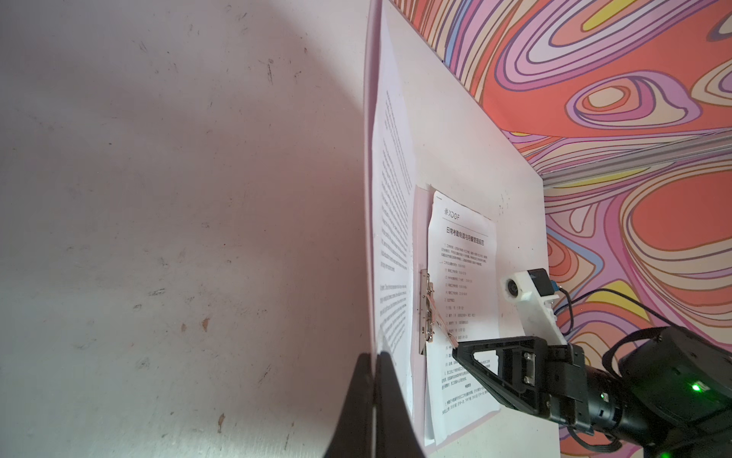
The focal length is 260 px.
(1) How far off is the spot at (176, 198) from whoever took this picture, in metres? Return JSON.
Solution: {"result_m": 0.173}
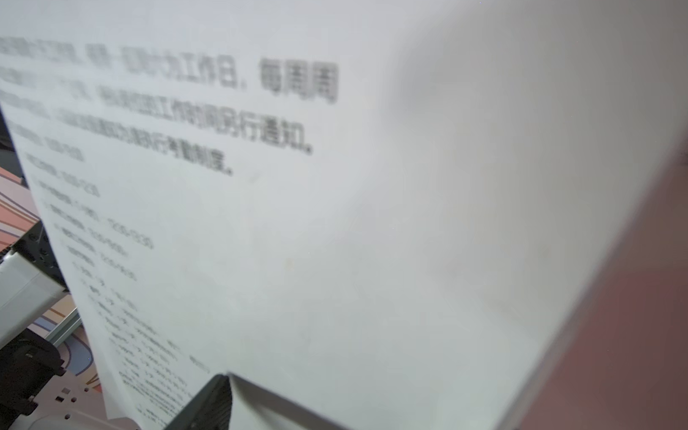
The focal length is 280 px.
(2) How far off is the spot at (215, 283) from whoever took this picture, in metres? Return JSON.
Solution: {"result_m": 0.076}
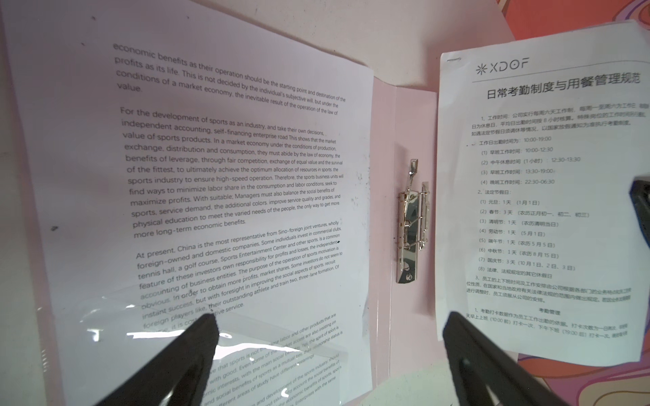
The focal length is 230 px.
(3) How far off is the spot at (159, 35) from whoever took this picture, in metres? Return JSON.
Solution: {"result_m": 0.125}
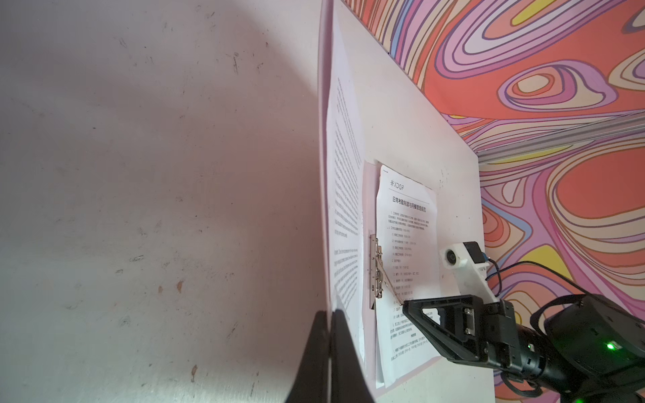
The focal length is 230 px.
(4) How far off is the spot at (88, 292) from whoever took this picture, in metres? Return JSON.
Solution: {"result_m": 0.144}
